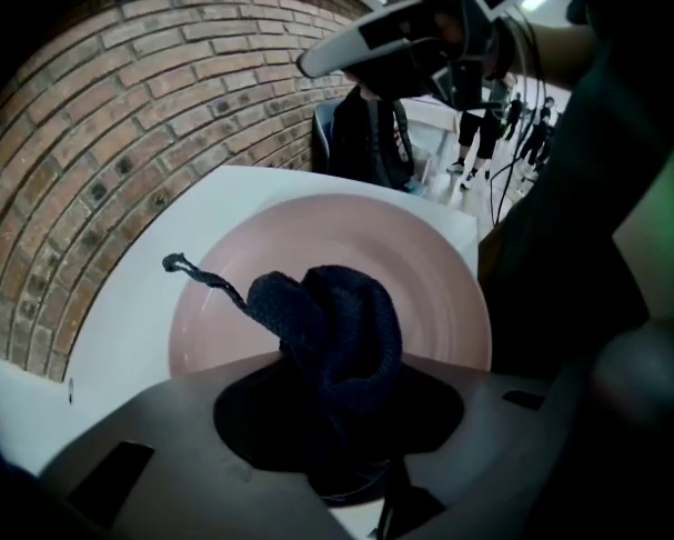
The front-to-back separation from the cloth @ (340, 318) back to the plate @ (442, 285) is 36 millimeters.
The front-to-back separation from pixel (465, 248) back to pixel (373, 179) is 510 millimeters.
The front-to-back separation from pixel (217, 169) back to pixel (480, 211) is 976 millimeters.
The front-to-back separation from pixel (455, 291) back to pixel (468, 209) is 1231 millimeters.
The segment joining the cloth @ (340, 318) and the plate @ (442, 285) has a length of 96 millimeters.
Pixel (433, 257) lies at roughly 138 millimeters from the camera.
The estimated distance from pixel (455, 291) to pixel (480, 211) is 1908 millimeters.
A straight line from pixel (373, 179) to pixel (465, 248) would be 632 millimeters long.
